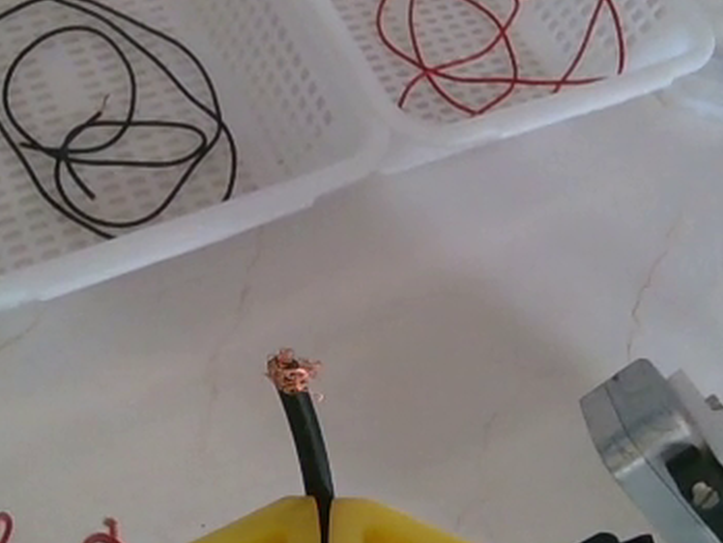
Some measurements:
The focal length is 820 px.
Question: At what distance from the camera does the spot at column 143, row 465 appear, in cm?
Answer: 42.9 cm.

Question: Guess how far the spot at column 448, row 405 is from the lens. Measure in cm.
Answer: 49.2 cm.

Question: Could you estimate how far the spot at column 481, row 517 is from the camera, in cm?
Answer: 47.0 cm.

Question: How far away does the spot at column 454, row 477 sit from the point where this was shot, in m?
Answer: 0.475 m.

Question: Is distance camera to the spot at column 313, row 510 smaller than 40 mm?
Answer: No.

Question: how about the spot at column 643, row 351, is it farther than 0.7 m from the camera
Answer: No.

